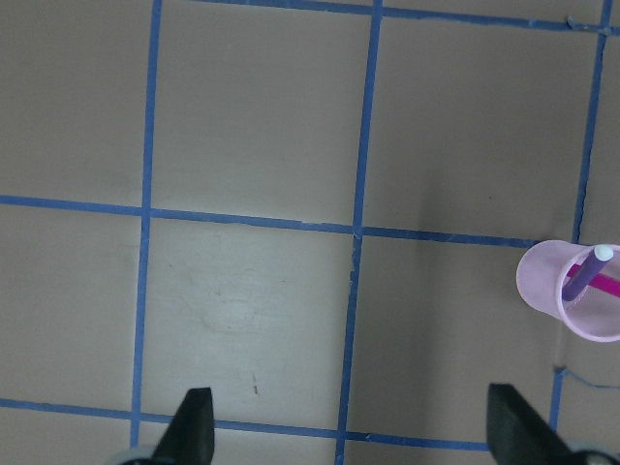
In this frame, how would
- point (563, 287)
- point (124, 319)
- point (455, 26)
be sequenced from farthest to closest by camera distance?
1. point (124, 319)
2. point (455, 26)
3. point (563, 287)

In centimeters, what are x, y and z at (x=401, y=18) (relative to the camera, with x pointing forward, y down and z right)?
(49.0, -23.5, 9.7)

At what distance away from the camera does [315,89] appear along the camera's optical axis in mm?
497

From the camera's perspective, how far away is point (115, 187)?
1.677 ft

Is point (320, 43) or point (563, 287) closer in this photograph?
point (563, 287)

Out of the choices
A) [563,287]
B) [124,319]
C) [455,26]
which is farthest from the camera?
[124,319]

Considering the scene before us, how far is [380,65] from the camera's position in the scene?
49.4cm

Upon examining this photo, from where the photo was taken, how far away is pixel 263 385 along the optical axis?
0.522m

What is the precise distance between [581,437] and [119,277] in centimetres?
56.4

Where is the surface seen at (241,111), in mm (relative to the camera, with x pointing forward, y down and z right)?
(501, -137, -79)

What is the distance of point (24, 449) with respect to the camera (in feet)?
1.755

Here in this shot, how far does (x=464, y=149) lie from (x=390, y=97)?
0.328 ft

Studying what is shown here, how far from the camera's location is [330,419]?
1.714 ft

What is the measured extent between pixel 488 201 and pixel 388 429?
0.285 meters

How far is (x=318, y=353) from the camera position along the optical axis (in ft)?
1.698

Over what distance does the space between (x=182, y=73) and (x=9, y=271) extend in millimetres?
306

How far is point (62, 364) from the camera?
52.6 centimetres

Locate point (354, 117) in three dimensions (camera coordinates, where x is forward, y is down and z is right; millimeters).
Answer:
(498, -129, 46)

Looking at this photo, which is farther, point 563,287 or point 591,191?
point 591,191

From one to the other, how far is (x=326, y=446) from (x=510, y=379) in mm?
225

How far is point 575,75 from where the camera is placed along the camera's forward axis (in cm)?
48.9

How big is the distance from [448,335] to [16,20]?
60.2 cm
